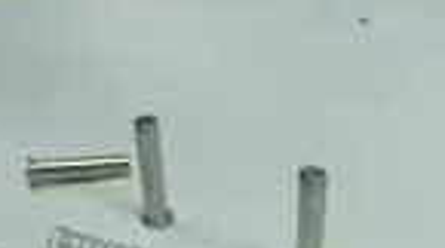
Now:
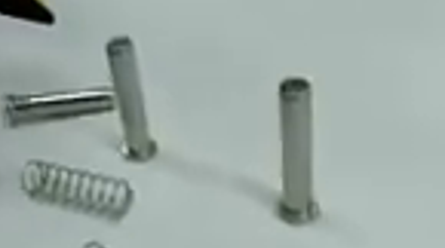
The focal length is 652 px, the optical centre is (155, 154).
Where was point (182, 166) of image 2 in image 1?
[198, 236]
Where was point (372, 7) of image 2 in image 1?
[366, 79]
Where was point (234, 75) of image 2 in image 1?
[241, 145]
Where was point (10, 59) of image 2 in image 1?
[22, 118]
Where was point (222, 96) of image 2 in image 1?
[231, 166]
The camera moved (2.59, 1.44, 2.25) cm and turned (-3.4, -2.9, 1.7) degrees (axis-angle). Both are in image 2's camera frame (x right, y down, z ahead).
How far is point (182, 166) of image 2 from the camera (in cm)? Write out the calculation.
Same point in image 1: (198, 236)
Lens distortion: small
With the camera's turn undone = (198, 236) rotated by (3.4, 2.9, -1.7) degrees = (233, 195)
Shift in x = 233 − 182 = 51 px
Pixels from centre = 233 − 155 = 78 px
Depth = (focal length × move right − pixels from centre × move ahead) / shift = (652 × 2.59 − 78 × 2.25) / 51 = (1688.68 − 175.5) / 51 = 1513.18 / 51 = 29.7 cm
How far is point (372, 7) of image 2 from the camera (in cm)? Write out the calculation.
Same point in image 1: (366, 79)
Lens distortion: too large to triangulate
Estimated depth ≈ 42.1 cm
